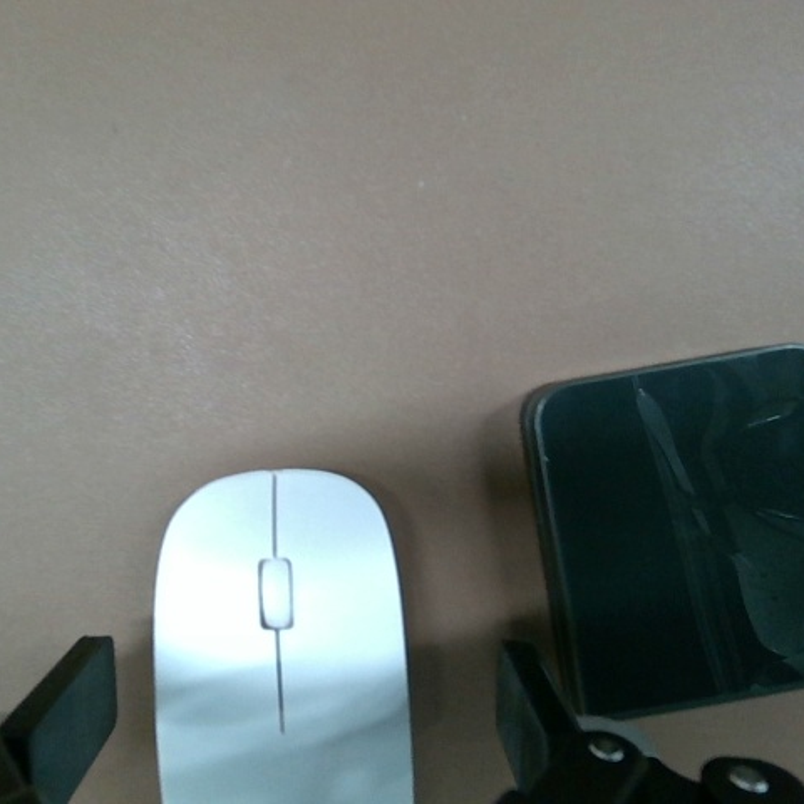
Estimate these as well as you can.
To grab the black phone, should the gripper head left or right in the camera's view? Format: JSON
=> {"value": "right"}
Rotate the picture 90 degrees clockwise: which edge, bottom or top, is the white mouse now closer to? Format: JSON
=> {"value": "top"}
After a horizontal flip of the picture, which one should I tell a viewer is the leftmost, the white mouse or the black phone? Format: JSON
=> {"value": "the black phone"}
